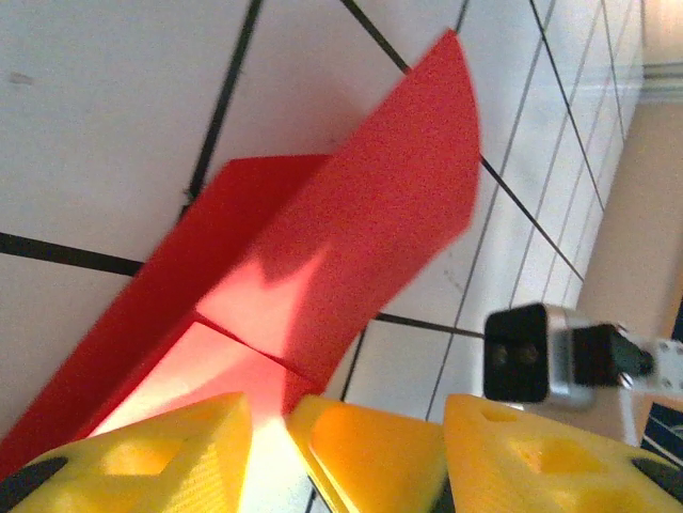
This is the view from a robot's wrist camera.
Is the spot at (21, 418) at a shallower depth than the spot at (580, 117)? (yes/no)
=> Yes
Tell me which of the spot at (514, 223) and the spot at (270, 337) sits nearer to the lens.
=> The spot at (270, 337)
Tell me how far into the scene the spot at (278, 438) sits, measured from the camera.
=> Approximately 0.160 m
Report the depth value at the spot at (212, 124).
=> Approximately 0.112 m
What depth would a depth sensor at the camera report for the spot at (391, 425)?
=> Approximately 0.115 m
